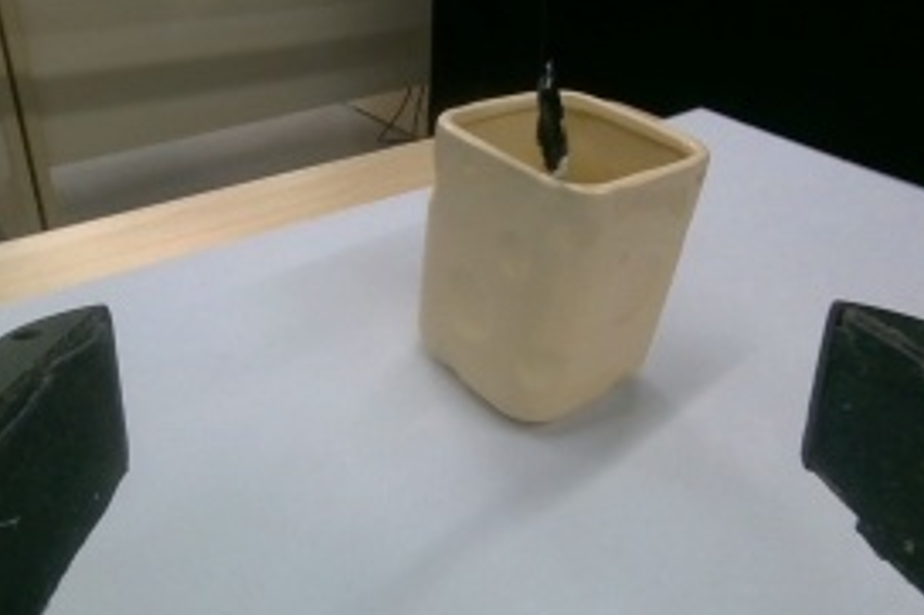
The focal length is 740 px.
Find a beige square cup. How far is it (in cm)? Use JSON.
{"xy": [555, 246], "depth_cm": 24.6}
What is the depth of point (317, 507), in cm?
25.7
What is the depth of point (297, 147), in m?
1.93
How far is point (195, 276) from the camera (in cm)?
37.1
